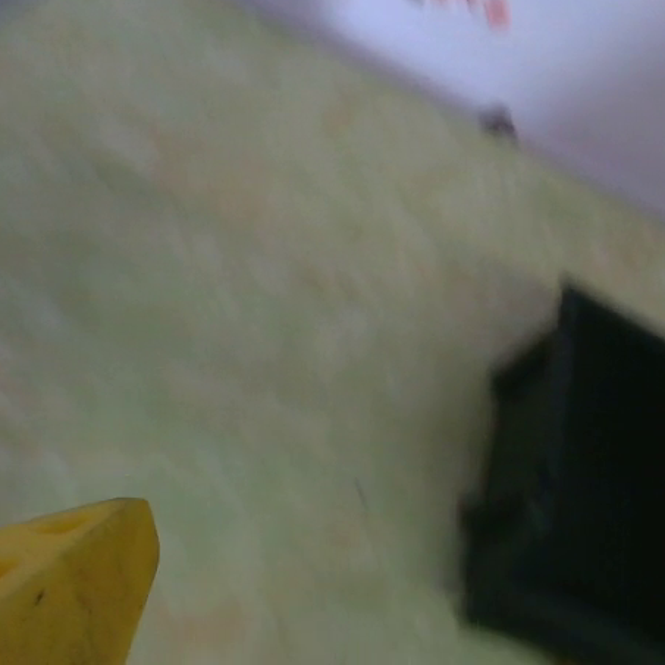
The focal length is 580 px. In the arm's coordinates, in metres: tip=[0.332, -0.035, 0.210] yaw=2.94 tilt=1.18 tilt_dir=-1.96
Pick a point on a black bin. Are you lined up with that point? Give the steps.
Black bin: pixel (617, 422)
Going straight down, the gripper lands at: (222, 631)
Gap right in the image ≈ 0.213 m
Gap up in the image ≈ 0.126 m
Image right, in the arm's axes = (cos(yaw), sin(yaw)) = (cos(2.94), sin(2.94)) = (-0.980, 0.200)
Image up, in the arm's axes = (-sin(yaw), cos(yaw)) = (-0.200, -0.980)
Move = gap right × image right + gap up × image up = 0.213 × (-0.980, 0.200) + 0.126 × (-0.200, -0.980) = (-0.234, -0.081) m
Goal = tip + move = (0.332, -0.035) + (-0.234, -0.081) = (0.098, -0.116) m
Length of the move = √((-0.234)² + (-0.081)²) = 0.248 m
Lined up (within 0.02 m)? 0.248 ≥ 0.02, so no
